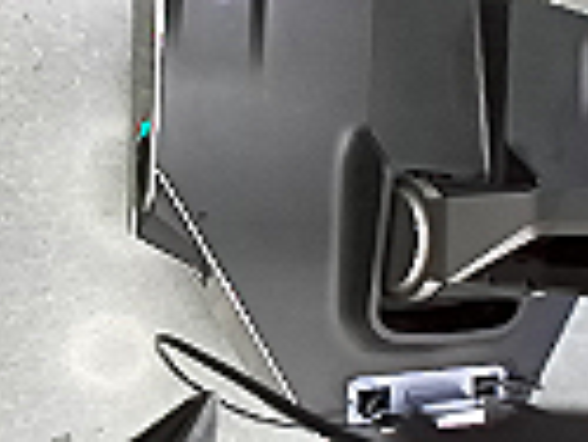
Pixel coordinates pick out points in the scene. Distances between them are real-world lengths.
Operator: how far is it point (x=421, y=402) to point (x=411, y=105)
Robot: Just about 0.354 m.
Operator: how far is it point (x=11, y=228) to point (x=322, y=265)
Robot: Just about 0.491 m.
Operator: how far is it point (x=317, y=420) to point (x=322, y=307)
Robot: Just about 0.250 m.
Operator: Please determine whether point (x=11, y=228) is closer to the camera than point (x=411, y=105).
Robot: no
